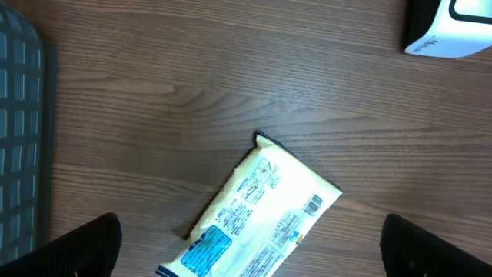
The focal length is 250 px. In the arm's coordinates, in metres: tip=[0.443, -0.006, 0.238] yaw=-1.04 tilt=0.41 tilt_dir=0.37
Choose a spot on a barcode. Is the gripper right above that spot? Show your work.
Barcode: pixel (313, 206)
Going straight down, the gripper lands at: (233, 154)
Error right in the image ≈ 0.098 m
Error up in the image ≈ -0.060 m
Image right, in the arm's axes = (cos(yaw), sin(yaw)) = (cos(-1.04), sin(-1.04)) = (0.506, -0.862)
Image up, in the arm's axes = (-sin(yaw), cos(yaw)) = (0.862, 0.506)
Move = error right · image right + error up · image up = 0.098 · (0.506, -0.862) + (-0.060) · (0.862, 0.506) = (-0.002, -0.115) m
Goal = tip + move = (0.443, -0.006) + (-0.002, -0.115) = (0.441, -0.121) m
Length of the move = √((-0.002)² + (-0.115)²) = 0.115 m
Lined up (within 0.02 m)? 0.115 ≥ 0.02, so no
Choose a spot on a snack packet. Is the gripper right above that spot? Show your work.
Snack packet: pixel (274, 198)
Going straight down, the gripper lands at: (233, 154)
Error right in the image ≈ 0.051 m
Error up in the image ≈ -0.053 m
Image right, in the arm's axes = (cos(yaw), sin(yaw)) = (cos(-1.04), sin(-1.04)) = (0.506, -0.862)
Image up, in the arm's axes = (-sin(yaw), cos(yaw)) = (0.862, 0.506)
Move = error right · image right + error up · image up = 0.051 · (0.506, -0.862) + (-0.053) · (0.862, 0.506) = (-0.020, -0.071) m
Goal = tip + move = (0.443, -0.006) + (-0.020, -0.071) = (0.423, -0.077) m
Length of the move = √((-0.020)² + (-0.071)²) = 0.074 m
Lined up (within 0.02 m)? 0.074 ≥ 0.02, so no
